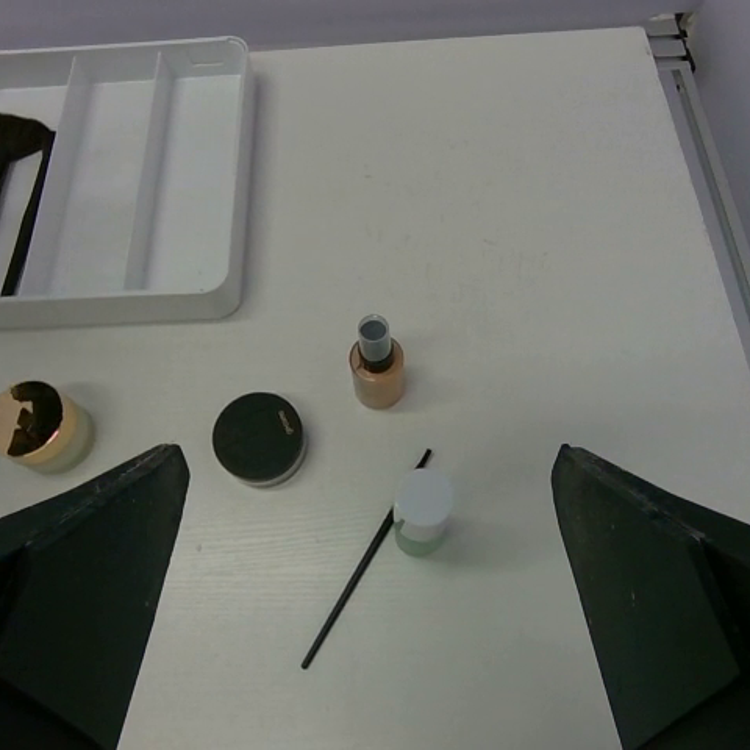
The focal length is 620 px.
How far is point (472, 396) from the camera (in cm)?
45.0
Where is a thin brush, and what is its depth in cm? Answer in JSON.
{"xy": [364, 561], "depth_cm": 40.6}
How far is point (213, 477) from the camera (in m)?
0.435
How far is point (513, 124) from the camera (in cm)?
55.1
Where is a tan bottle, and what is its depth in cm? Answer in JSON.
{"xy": [375, 355], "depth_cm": 38.1}
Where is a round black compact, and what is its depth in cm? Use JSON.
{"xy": [261, 441], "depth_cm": 42.0}
